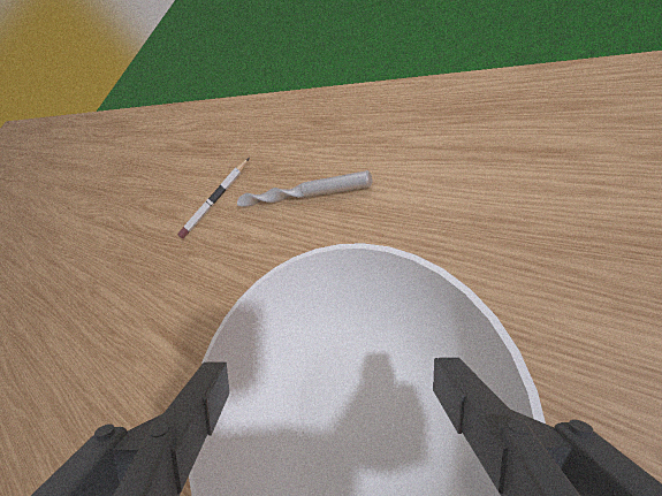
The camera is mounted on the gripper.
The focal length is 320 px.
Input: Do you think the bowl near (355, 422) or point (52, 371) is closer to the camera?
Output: The bowl near (355, 422)
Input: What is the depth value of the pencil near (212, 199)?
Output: Around 31.2 centimeters
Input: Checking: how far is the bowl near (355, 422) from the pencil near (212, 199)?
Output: Around 24.2 centimeters
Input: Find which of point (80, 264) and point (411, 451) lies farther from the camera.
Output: Point (80, 264)
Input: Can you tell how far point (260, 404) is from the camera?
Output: Around 18.6 centimeters
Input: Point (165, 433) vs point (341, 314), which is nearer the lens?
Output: Point (165, 433)
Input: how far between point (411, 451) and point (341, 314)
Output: Around 7.8 centimeters
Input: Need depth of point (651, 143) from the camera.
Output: Around 18.3 centimeters
